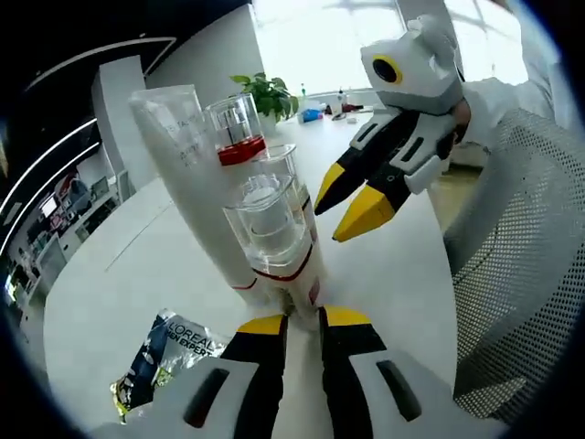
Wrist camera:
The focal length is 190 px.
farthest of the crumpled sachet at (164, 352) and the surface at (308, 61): surface at (308, 61)
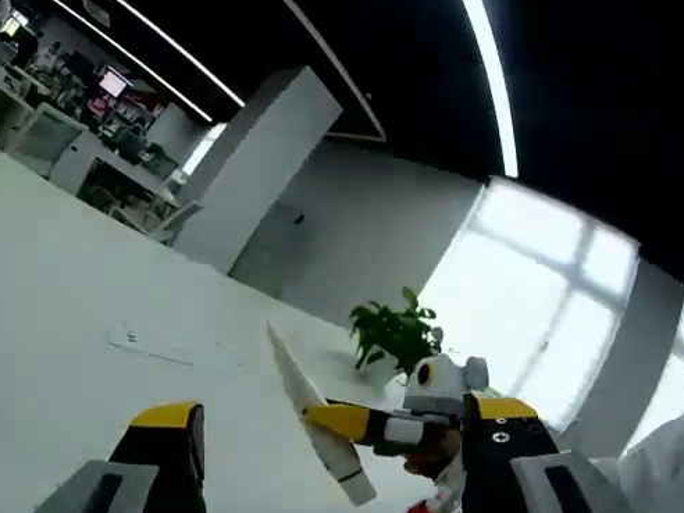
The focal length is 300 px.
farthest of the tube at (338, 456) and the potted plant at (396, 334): potted plant
